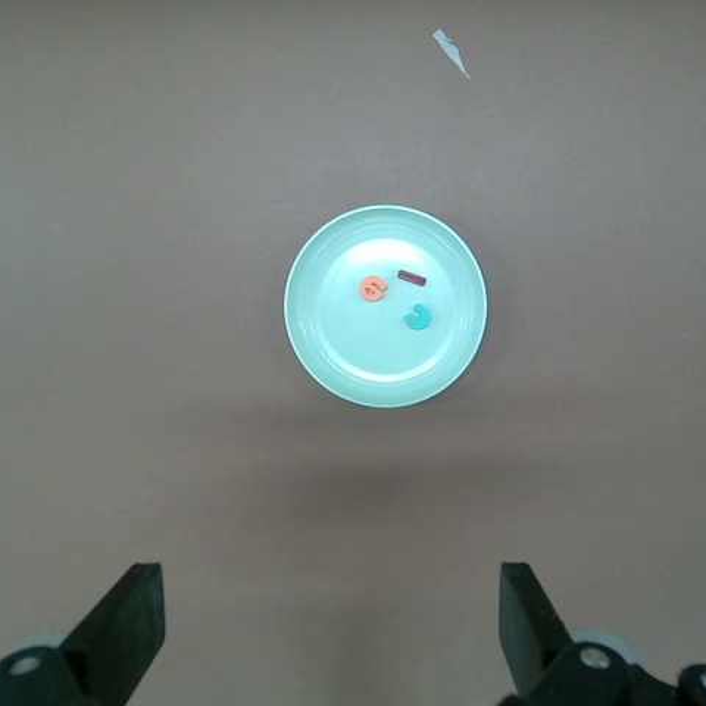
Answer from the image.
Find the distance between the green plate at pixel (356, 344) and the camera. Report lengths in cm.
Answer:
58.1
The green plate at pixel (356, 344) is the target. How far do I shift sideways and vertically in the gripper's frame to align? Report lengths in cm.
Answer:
left by 0.3; up by 4.0
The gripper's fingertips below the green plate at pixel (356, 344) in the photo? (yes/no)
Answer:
Yes.
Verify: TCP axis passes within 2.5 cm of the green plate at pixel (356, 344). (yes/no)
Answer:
No.
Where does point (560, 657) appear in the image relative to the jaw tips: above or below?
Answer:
Below.
